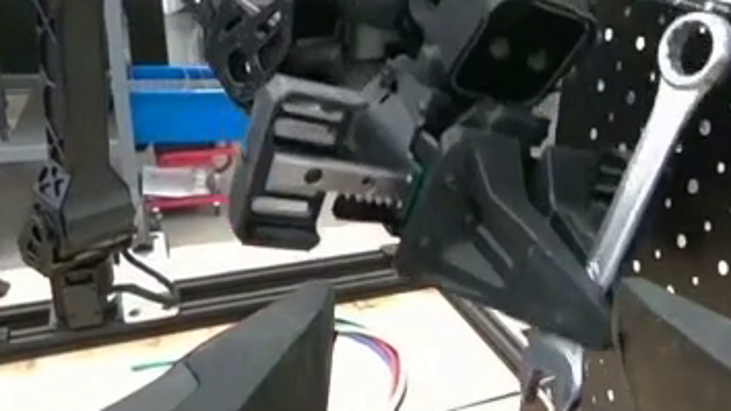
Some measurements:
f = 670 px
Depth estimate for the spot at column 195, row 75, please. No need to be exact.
272 centimetres
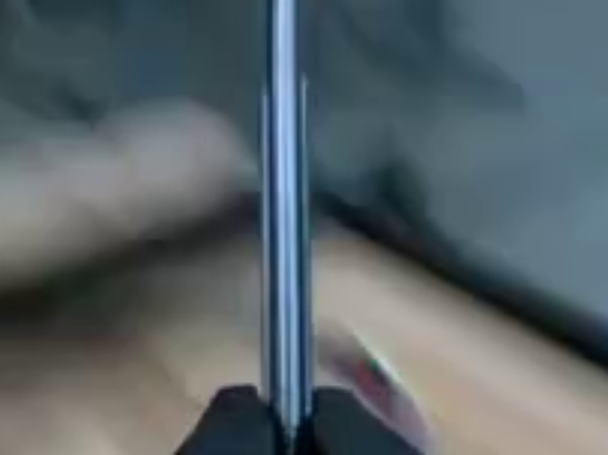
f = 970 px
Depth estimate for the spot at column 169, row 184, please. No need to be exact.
60 centimetres
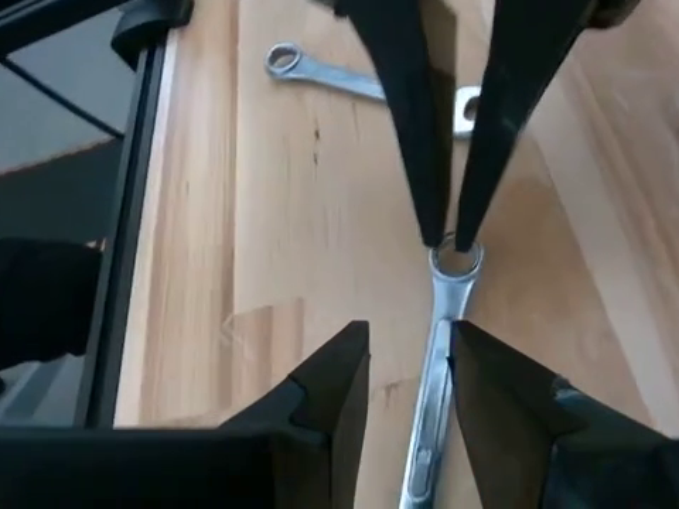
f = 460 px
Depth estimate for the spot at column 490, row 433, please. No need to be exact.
8 centimetres
